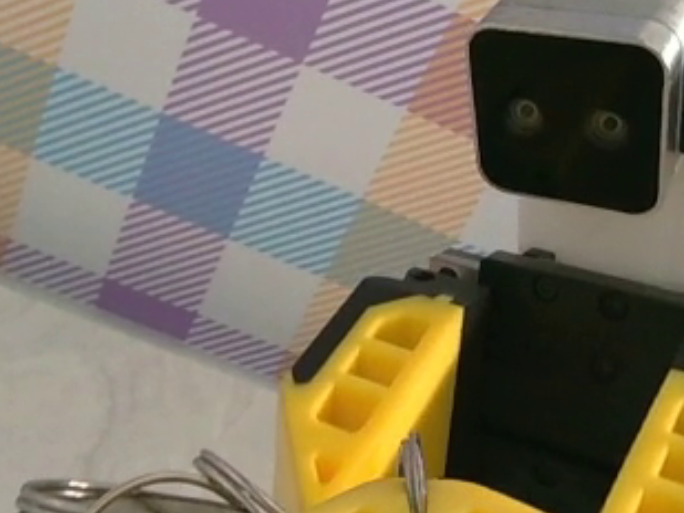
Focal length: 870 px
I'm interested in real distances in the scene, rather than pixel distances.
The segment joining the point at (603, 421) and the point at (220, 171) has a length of 56.4 cm.
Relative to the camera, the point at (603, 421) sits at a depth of 19.8 cm.
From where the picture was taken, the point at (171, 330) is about 82.1 cm away.
